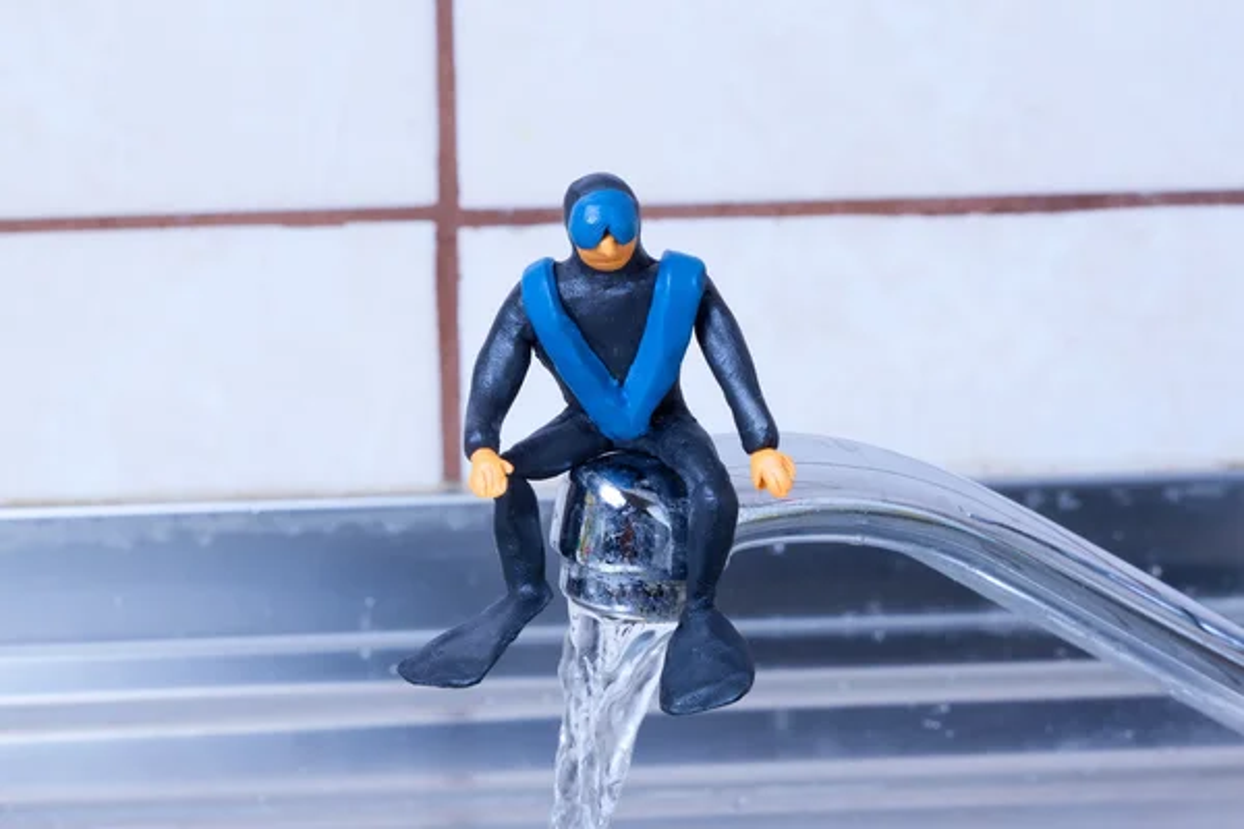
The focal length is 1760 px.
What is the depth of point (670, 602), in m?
0.317
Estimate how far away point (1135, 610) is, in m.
0.398
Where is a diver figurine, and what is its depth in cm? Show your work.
Pixel: (606, 411)
Edges: (618, 179), (664, 709)
Apparent size = √((664 − 618)² + (709 − 179)²) = 532 px
Real size ≈ 9.2 cm
Distance = focal length × real size ÷ apparent size = 1760 × 9.2 ÷ 532 = 30.4 cm
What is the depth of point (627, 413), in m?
0.309
